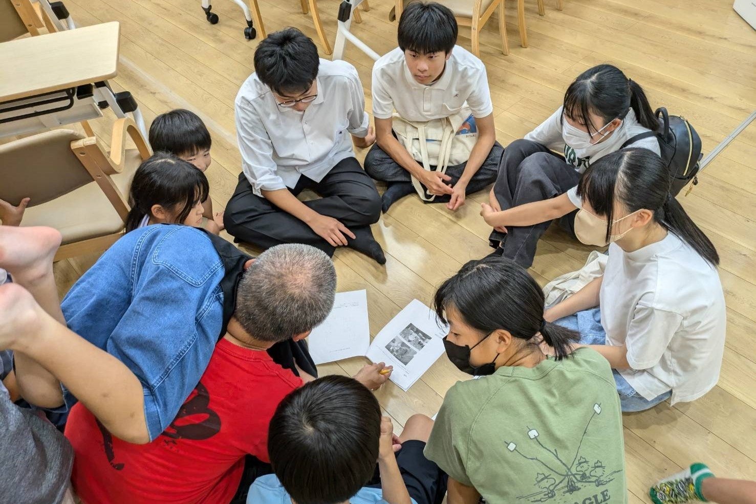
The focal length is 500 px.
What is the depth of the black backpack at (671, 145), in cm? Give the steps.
Endpoints: (639, 133), (695, 184)
True size ≈ 27.0 cm
Apparent size = √((695 − 639)² + (184 − 133)²) = 76 px
Distance = focal length × true size ÷ apparent size = 500 × 27.0 ÷ 76 = 177.6 cm
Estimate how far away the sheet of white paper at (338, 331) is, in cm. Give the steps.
Endpoints: (338, 292), (338, 360)
True size ≈ 26.6 cm
Apparent size = 360 − 292 = 68 px
Distance = focal length × true size ÷ apparent size = 500 × 26.6 ÷ 68 = 195.6 cm
